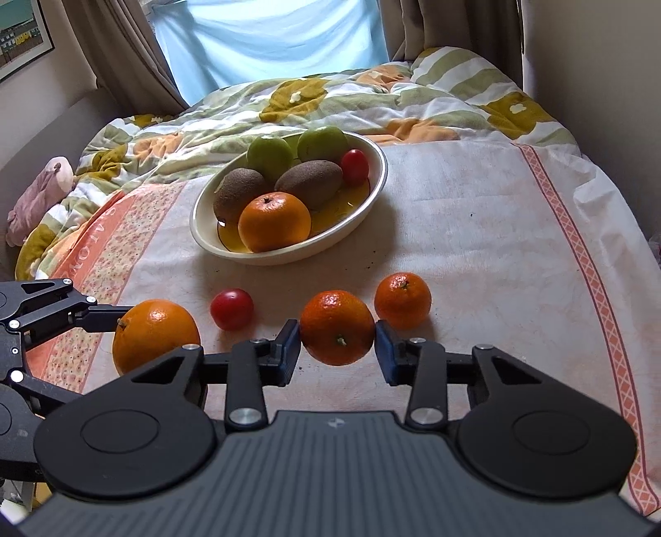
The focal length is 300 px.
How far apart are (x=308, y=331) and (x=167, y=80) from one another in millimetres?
1755

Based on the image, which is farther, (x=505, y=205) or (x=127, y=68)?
(x=127, y=68)

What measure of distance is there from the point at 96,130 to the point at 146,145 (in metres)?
0.541

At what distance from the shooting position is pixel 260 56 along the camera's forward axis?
4.295ft

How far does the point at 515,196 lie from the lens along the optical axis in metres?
0.258

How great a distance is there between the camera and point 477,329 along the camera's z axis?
18.6 centimetres

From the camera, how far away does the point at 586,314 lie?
0.543ft

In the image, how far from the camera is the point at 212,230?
29.4 cm

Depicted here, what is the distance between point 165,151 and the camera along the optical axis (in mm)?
975

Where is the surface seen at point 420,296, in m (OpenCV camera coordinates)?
(0.053, 0.026, 0.183)

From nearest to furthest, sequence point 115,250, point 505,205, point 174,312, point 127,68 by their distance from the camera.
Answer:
point 174,312
point 505,205
point 115,250
point 127,68

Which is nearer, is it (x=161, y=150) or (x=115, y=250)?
(x=115, y=250)

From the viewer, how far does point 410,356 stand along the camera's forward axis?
0.322 ft

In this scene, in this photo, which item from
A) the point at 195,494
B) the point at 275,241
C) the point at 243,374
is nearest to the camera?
the point at 195,494

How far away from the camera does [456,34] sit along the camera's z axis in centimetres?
91.5

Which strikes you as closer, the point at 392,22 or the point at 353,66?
the point at 392,22

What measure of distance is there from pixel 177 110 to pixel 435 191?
165.1 centimetres

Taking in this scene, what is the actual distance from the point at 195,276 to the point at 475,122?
2.299ft

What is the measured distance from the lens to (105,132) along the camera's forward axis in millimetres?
1088

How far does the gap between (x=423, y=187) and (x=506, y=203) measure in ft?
0.277

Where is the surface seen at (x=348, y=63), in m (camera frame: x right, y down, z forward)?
(0.074, -0.936, 1.305)

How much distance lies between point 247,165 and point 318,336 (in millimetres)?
254

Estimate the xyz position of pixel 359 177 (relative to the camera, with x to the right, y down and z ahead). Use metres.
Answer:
(0.024, -0.074, 0.288)
